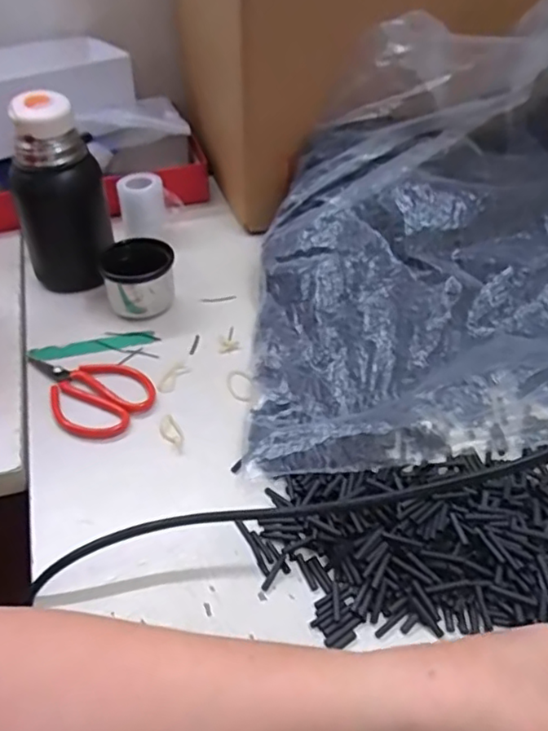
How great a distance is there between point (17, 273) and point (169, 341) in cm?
19.5

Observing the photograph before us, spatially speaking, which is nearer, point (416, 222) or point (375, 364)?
point (375, 364)

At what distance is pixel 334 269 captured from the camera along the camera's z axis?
1.713 feet

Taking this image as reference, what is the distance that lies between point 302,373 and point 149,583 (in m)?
0.197

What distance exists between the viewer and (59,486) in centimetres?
42.4

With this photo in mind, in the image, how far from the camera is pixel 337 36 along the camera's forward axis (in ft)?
1.931

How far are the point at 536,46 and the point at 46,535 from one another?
1.726 feet

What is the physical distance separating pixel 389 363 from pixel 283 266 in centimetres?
13.5

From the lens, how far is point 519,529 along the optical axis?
1.260 feet

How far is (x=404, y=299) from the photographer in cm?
51.5

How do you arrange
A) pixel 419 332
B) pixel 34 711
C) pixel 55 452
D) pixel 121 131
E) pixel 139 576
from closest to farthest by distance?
pixel 34 711 → pixel 139 576 → pixel 55 452 → pixel 419 332 → pixel 121 131

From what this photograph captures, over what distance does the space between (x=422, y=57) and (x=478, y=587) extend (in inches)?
17.60

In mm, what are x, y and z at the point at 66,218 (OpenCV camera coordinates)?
(-202, -142, 580)

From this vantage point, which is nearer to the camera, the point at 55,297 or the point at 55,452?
the point at 55,452

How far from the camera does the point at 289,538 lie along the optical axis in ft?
1.284

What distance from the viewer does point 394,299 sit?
51.5cm

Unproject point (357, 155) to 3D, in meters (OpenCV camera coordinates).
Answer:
(0.074, -0.192, 0.583)

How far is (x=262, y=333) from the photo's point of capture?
0.531 m

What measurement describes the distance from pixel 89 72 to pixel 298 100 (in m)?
0.247

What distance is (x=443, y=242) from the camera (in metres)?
0.538

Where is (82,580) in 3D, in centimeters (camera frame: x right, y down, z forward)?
(-11.9, 13.4, 36.2)

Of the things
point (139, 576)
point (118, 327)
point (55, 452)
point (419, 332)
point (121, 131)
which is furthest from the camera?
point (121, 131)

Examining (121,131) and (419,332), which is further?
(121,131)
